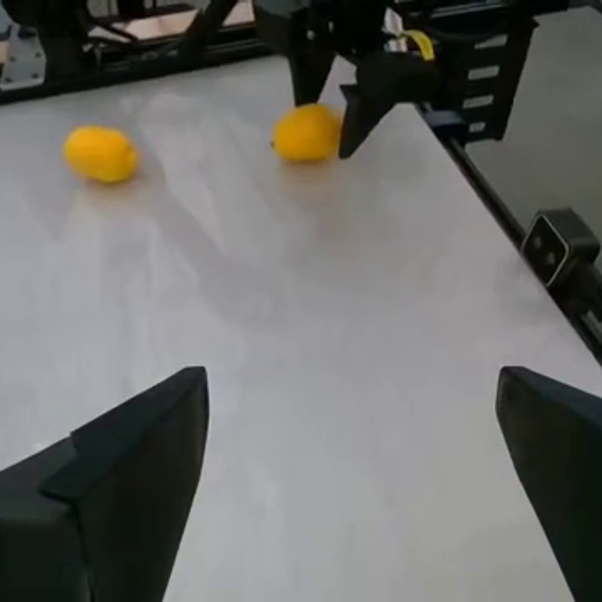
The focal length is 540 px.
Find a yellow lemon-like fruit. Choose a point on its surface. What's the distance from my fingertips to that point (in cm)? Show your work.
Where the fingertips would meet: at (354, 401), depth ≈ 11.0 cm
Yellow lemon-like fruit: at (101, 151), depth ≈ 49.7 cm
Forward = object depth − fingertip depth = 49.7 − 11.0 = 38.7 cm
Right of the fingertips ≈ -19.7 cm
Down from the fingertips ≈ -16.2 cm
Total distance = √(forward² + right² + down²) = √(38.7² + (-19.7)² + (-16.2)²) = 46.3 cm
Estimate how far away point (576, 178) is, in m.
1.78
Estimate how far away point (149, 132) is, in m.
0.57
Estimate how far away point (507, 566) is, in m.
0.29
